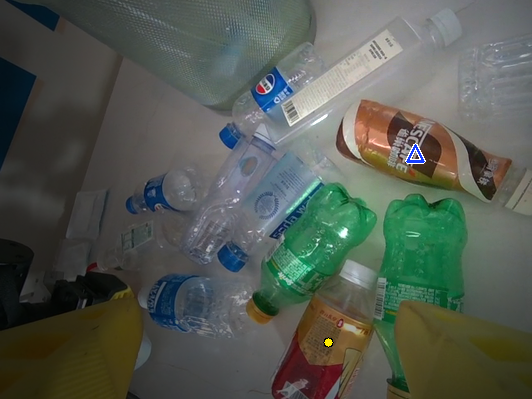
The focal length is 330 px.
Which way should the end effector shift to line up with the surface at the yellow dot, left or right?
right
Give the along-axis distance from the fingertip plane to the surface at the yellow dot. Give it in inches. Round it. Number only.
4
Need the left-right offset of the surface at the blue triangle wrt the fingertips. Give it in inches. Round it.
5 to the right
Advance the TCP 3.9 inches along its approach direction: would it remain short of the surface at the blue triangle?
Yes
